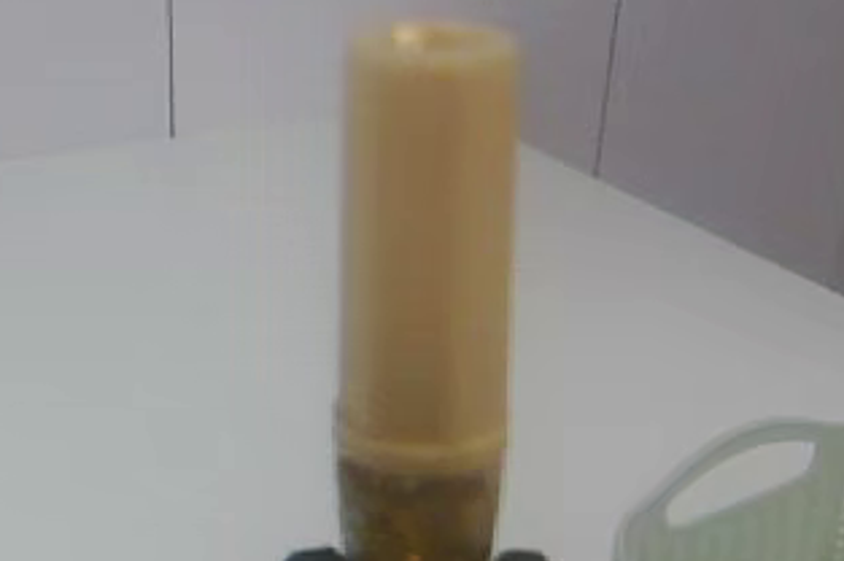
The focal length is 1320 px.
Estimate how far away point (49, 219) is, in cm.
76.6
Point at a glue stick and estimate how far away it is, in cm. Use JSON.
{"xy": [424, 271], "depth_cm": 9.9}
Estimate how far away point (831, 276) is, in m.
1.281
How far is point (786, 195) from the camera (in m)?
1.193
